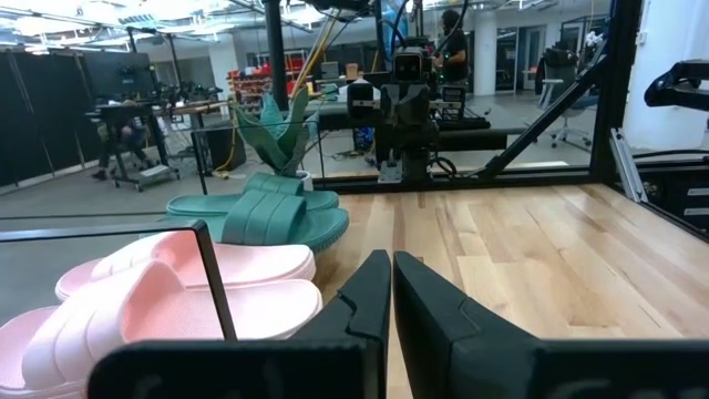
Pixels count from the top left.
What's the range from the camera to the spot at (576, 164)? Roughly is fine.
about 72 centimetres
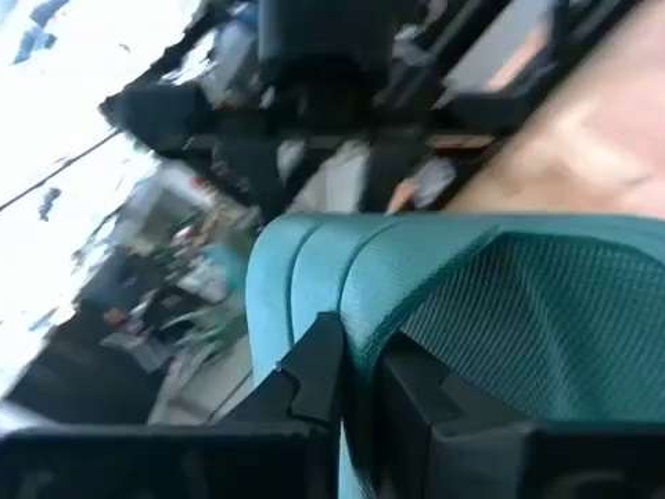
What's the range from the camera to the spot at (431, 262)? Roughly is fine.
about 9 centimetres
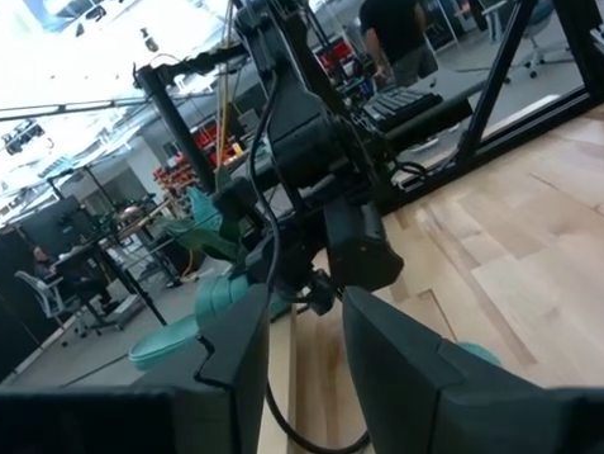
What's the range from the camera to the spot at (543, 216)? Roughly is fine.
about 47 centimetres
